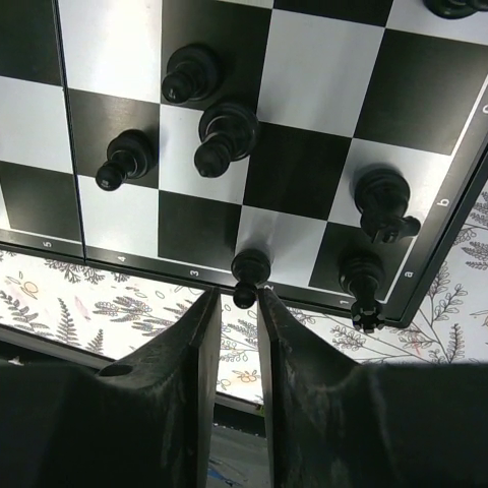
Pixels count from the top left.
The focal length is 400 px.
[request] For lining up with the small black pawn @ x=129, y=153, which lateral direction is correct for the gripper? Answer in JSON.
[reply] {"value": "left"}
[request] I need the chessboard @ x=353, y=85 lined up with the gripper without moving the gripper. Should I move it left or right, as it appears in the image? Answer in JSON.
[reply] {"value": "left"}
